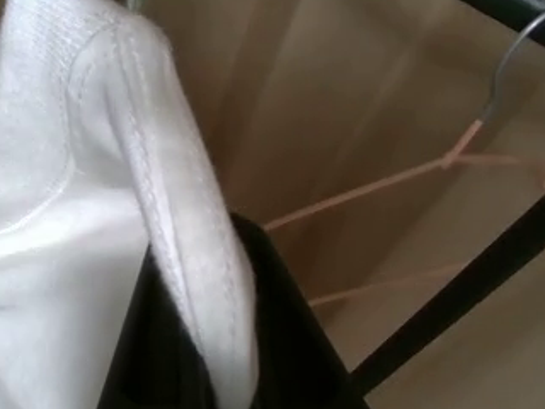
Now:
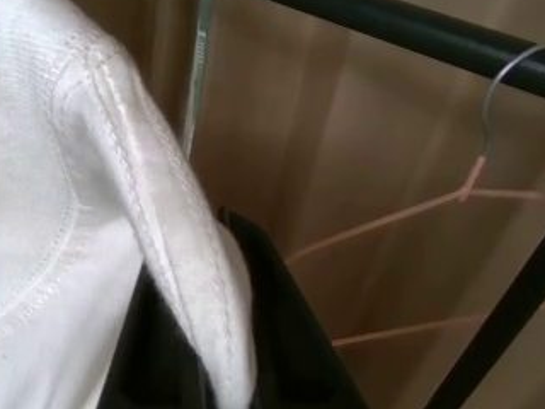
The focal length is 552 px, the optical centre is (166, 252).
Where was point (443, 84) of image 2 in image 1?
[416, 13]
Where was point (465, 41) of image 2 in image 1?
out of view
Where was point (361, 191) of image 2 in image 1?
[311, 123]
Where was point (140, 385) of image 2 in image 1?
on the gripper
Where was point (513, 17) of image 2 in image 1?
out of view
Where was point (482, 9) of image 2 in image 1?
out of view
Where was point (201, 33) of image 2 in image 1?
out of view
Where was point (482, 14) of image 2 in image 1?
out of view
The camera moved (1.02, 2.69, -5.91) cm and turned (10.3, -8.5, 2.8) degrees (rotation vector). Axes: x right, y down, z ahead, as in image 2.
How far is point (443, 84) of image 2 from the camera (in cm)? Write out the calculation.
Same point in image 1: (416, 13)
Lens distortion: small
With the camera's turn undone = (416, 13) rotated by (-10.3, 8.5, -2.8) degrees = (492, 96)
Disparity in x = 492 - 443 = 49 px
Pixels from centre = 492 - 166 = 326 px
Depth = (focal length × move right - pixels from centre × move ahead) / disparity = (552 × 1.02 - 326 × (-5.91)) / 49 = (563.04 - (-1926.66)) / 49 = 2489.7 / 49 = 50.8 cm
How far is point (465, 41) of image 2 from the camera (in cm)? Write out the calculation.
Same point in image 1: out of view, so can't triangulate
Depth ≈ 28.6 cm
